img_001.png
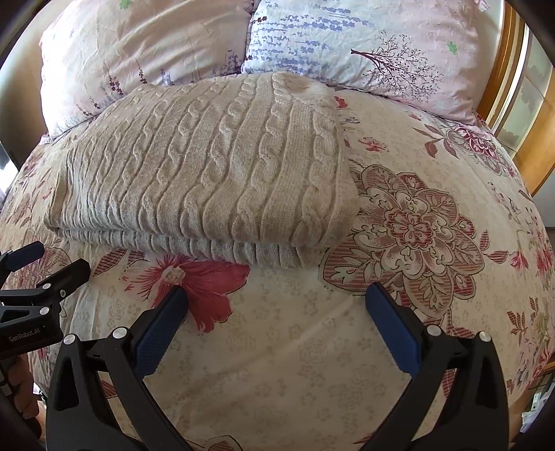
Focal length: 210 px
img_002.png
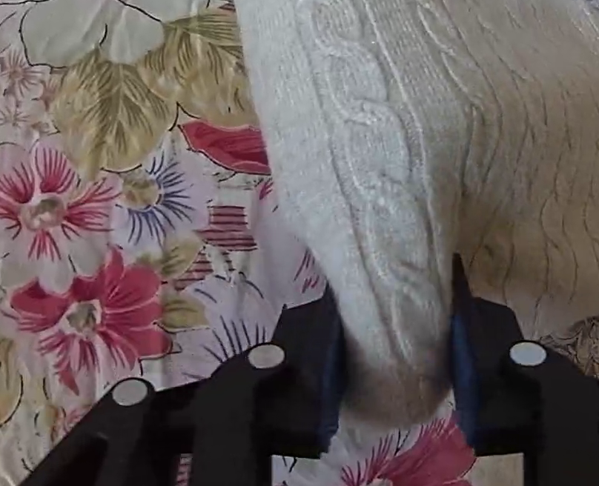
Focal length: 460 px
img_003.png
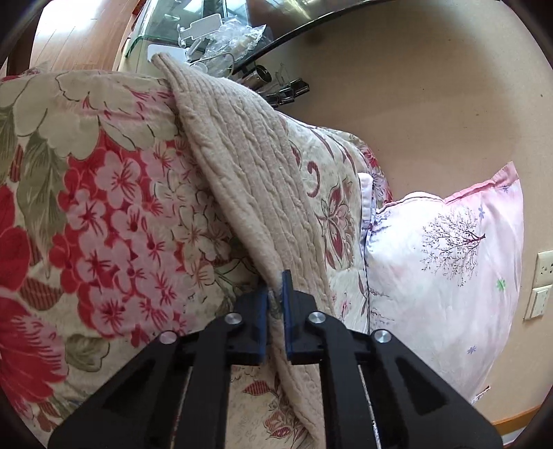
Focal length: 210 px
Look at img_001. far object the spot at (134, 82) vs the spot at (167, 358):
spot at (134, 82)
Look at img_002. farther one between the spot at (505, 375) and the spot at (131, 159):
spot at (131, 159)
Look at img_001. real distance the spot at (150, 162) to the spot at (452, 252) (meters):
0.213
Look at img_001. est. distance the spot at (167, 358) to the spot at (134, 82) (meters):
0.380
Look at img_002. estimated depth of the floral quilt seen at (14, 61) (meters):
0.111
